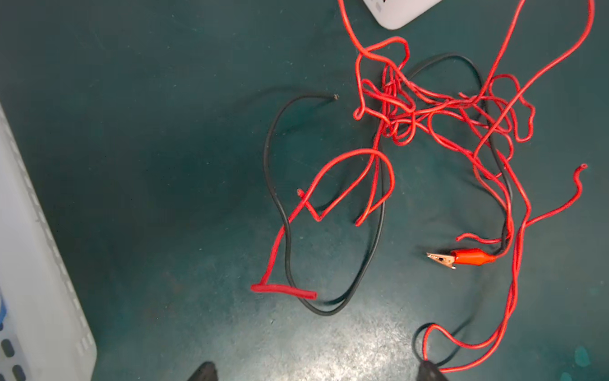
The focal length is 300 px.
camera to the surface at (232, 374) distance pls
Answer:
Its depth is about 20.8 cm.
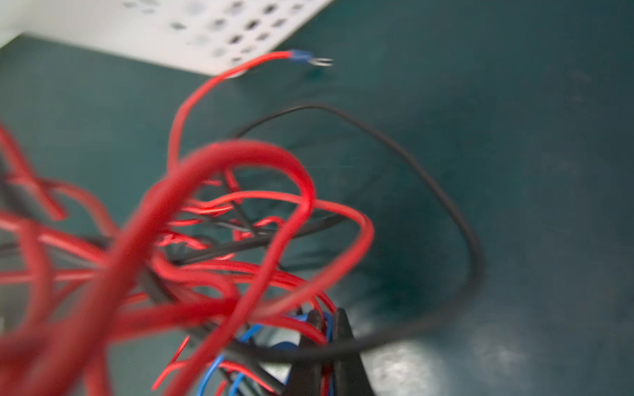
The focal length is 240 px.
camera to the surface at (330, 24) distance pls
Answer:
Its depth is about 13.6 cm.
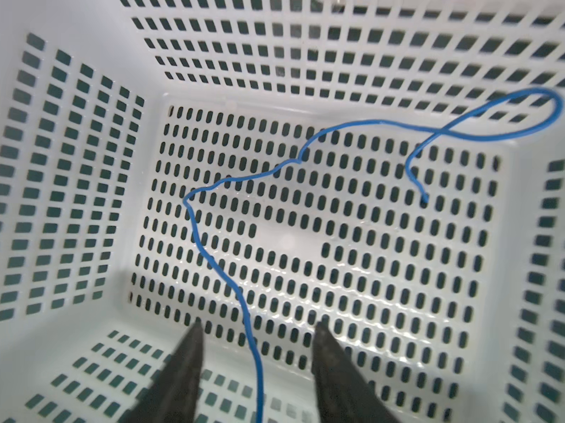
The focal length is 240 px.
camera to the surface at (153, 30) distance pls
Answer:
Its depth is about 14.4 cm.
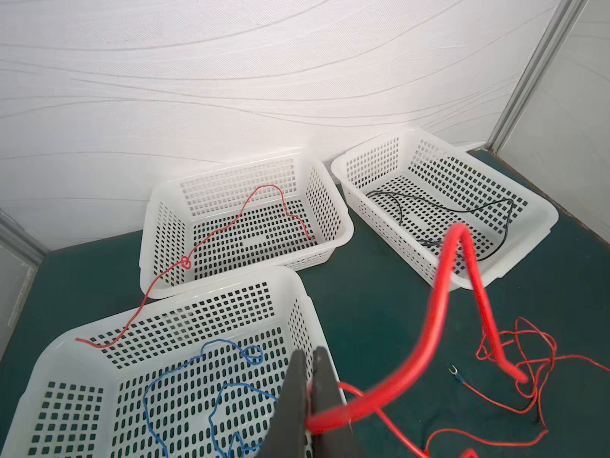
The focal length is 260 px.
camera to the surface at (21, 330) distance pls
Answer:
Its depth is about 46.3 cm.
